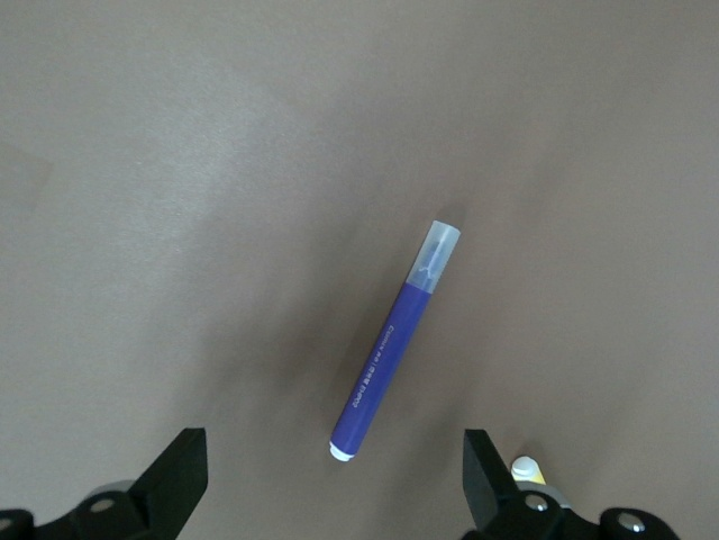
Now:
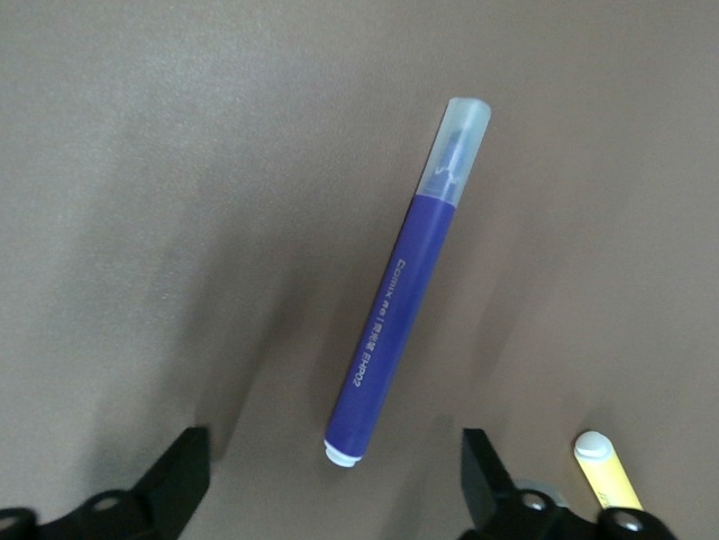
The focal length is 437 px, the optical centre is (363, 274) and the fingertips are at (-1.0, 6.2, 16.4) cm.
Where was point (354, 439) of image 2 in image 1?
[351, 442]
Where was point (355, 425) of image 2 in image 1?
[352, 433]
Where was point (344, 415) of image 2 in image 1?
[344, 426]
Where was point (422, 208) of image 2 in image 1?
[408, 293]
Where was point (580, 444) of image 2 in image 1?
[515, 466]
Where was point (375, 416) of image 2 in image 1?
[366, 429]
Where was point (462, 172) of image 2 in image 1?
[437, 271]
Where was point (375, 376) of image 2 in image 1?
[369, 400]
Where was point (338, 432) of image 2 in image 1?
[339, 438]
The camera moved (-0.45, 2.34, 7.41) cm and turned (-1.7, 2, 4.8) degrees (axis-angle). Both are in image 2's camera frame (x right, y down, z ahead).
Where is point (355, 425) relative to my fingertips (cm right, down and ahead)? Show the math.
Same point in image 1: (352, 433)
Lens distortion: small
With the camera's turn undone = (352, 433) rotated by (1.7, -2, -4.8) degrees = (350, 420)
Shift in x = 350 - 355 = -5 px, too small to triangulate
Estimated depth ~ 15.0 cm
Right of the camera = (x - centre x) * depth / focal length = (355 - 363) * 15.0 / 437 = -0.3 cm
Down from the camera = (y - centre y) * depth / focal length = (425 - 274) * 15.0 / 437 = 5.2 cm
Offset = (right, down, depth) - fingertips = (-0.3, 5.2, 15.0) - (-1.0, 6.2, 16.4) = (0.7, -1.0, -1.4) cm
Between the fingers? maybe
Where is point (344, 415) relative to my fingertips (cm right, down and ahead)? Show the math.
Same point in image 1: (344, 426)
Lens distortion: small
With the camera's turn undone = (344, 426) rotated by (1.7, -2, -4.8) degrees = (341, 414)
Shift in x = 341 - 344 = -3 px, too small to triangulate
Estimated depth ~ 15.1 cm
Right of the camera = (x - centre x) * depth / focal length = (344 - 363) * 15.1 / 437 = -0.7 cm
Down from the camera = (y - centre y) * depth / focal length = (415 - 274) * 15.1 / 437 = 4.9 cm
Offset = (right, down, depth) - fingertips = (-0.7, 4.9, 15.1) - (-1.0, 6.2, 16.4) = (0.3, -1.3, -1.3) cm
Between the fingers? maybe
